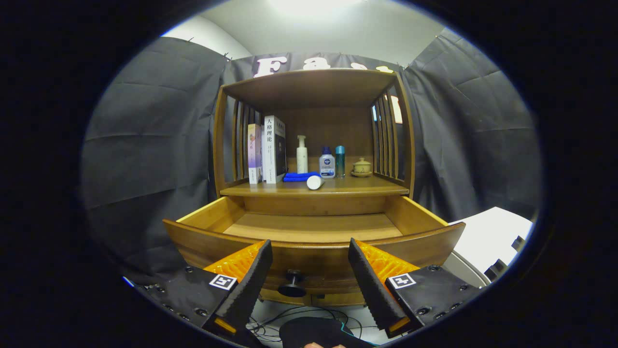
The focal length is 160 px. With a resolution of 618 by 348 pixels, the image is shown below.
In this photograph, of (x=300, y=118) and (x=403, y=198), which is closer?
(x=403, y=198)

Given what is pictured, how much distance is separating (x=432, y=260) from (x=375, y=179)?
1.386ft

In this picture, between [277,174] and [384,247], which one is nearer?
[384,247]

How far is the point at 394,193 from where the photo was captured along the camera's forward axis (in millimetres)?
357

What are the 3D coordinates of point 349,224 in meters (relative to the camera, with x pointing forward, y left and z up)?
(0.411, -0.101, -0.138)

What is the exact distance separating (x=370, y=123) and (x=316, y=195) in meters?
0.524

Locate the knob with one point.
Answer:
(292, 284)

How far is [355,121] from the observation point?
67.8cm

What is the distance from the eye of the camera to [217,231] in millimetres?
335

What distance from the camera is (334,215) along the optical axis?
48.0 centimetres

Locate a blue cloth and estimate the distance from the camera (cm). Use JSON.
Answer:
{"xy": [300, 175], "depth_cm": 57.0}

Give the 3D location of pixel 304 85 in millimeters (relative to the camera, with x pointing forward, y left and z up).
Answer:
(440, 25, 362)

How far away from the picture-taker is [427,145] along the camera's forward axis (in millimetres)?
889

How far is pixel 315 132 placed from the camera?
0.704 metres

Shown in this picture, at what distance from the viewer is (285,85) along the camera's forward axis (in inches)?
16.76

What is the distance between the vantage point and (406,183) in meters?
0.371

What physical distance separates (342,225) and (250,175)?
362 mm

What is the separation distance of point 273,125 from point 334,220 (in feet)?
1.353

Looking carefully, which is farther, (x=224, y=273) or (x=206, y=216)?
(x=206, y=216)
